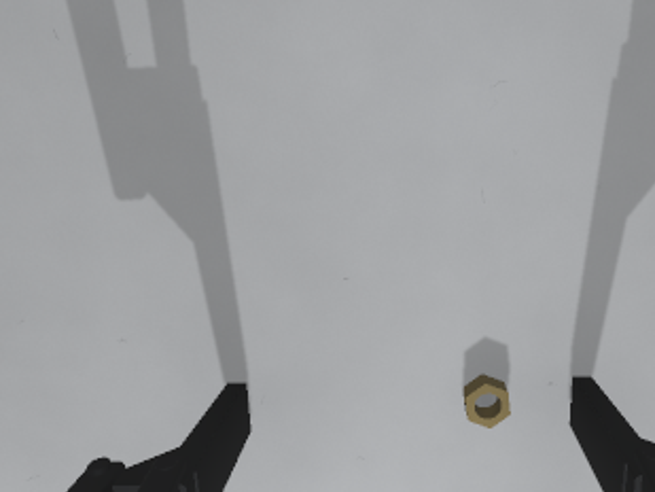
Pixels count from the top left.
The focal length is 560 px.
Depth reading at the nut @ (492, 410)?
a: 0.107 m
b: 0.252 m
c: 0.164 m
d: 0.070 m
c
Tell me the distance from the viewpoint to pixel (81, 13).
a: 0.156 m
b: 0.280 m
a
How far does pixel (66, 268) lie from the point of view of this shot?
a: 0.371 m
b: 0.080 m
c: 0.799 m
d: 0.173 m
d
What is the Euclidean distance between pixel (603, 213) and the nut @ (492, 410)?
a: 0.240 m
b: 0.068 m
c: 0.453 m
d: 0.128 m
b
what depth is pixel (198, 49) at
a: 0.093 m
b: 0.154 m
b
Compare pixel (384, 459) with pixel (533, 115): which one is closer to the camera?
a: pixel (533, 115)
b: pixel (384, 459)
a
Please report the distance between the lens and pixel (603, 213).
a: 0.069 m
b: 0.150 m
b
